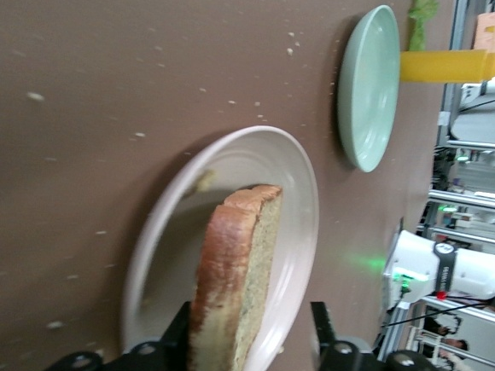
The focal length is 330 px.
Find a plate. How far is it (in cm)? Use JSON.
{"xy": [370, 66], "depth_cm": 43.7}
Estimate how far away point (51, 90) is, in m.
0.13
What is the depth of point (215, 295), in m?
0.12
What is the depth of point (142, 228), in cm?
17.2
